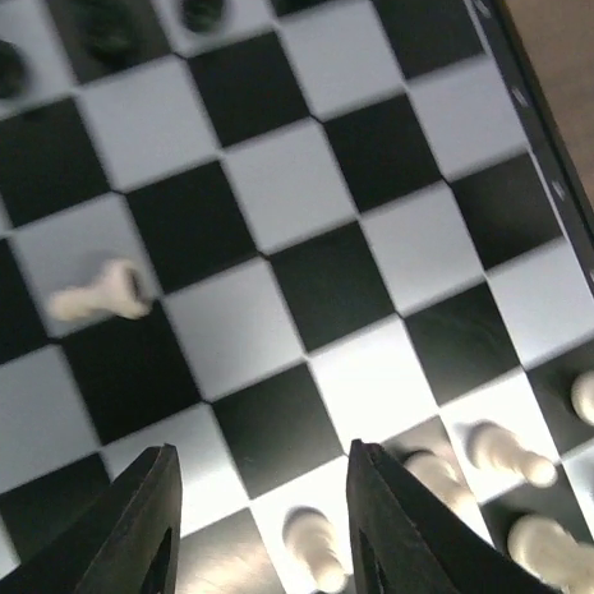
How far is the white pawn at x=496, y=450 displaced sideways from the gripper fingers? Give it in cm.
Best guess: 6.8 cm right.

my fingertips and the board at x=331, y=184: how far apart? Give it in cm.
The gap is 9.0 cm.

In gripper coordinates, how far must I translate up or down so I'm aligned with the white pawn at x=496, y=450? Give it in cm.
Go 3.2 cm down.

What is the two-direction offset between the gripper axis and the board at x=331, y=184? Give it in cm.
It's 2.0 cm right and 3.7 cm up.

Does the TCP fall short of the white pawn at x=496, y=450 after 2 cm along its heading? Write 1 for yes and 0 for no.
1

